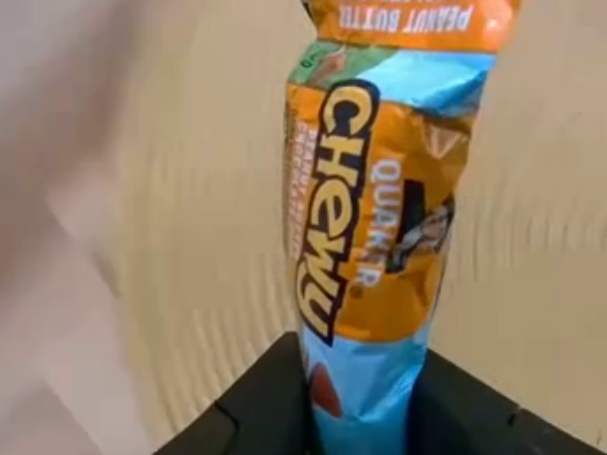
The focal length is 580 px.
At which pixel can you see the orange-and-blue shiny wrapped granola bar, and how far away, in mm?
[372,245], 72 mm

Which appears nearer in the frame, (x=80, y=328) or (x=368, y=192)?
(x=368, y=192)

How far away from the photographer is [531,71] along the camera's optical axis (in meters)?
0.173

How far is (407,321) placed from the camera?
0.075m

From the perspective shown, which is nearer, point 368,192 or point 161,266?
point 368,192

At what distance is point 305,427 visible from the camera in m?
0.081

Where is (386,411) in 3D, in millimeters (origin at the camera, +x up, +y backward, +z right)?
(-25, -77, 11)

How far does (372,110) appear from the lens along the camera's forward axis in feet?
0.226

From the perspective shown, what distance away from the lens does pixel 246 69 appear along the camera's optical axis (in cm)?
17.7

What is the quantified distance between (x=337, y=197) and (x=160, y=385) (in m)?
0.134

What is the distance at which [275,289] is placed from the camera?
0.179 m

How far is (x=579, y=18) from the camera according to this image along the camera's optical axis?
172 millimetres

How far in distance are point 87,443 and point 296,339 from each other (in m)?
0.125

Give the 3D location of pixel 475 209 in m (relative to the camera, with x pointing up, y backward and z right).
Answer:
(0.005, -0.176, 0.052)

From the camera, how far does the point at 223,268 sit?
180mm

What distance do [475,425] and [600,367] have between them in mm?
133

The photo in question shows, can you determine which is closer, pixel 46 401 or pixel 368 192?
pixel 368 192

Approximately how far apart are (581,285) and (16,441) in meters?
0.191
